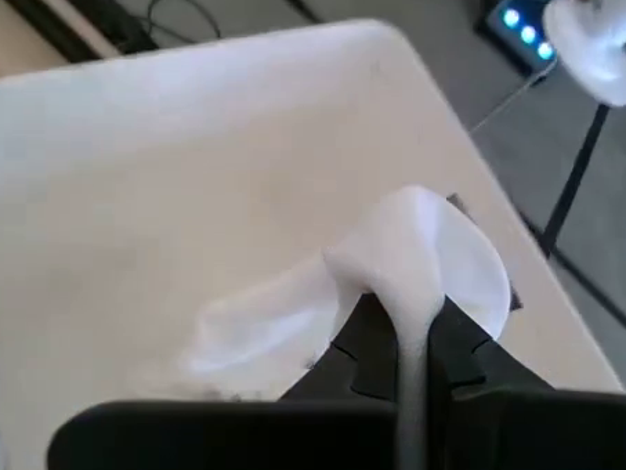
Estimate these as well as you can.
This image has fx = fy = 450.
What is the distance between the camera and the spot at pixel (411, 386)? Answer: The camera is 8 cm from the spot at pixel (411, 386).
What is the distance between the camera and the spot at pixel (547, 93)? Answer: The camera is 204 cm from the spot at pixel (547, 93).
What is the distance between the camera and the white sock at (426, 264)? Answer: The camera is 10 cm from the white sock at (426, 264).
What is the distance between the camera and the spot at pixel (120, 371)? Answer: The camera is 31 cm from the spot at pixel (120, 371).
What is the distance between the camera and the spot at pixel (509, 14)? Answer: The camera is 191 cm from the spot at pixel (509, 14).
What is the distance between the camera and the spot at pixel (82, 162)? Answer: The camera is 22 cm from the spot at pixel (82, 162).
